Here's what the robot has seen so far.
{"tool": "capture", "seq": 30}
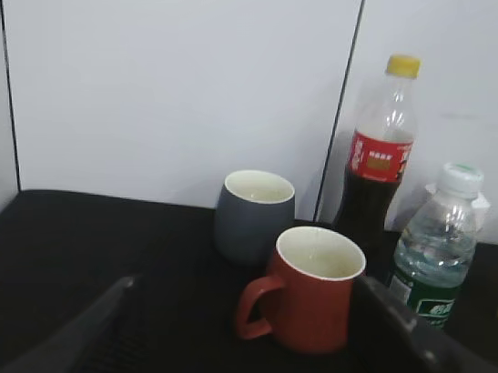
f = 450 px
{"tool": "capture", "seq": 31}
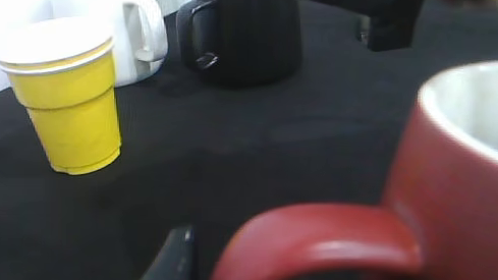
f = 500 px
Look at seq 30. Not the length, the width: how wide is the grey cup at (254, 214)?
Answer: 8.5 cm.
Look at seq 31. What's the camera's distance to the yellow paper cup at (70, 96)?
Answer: 28.9 cm.
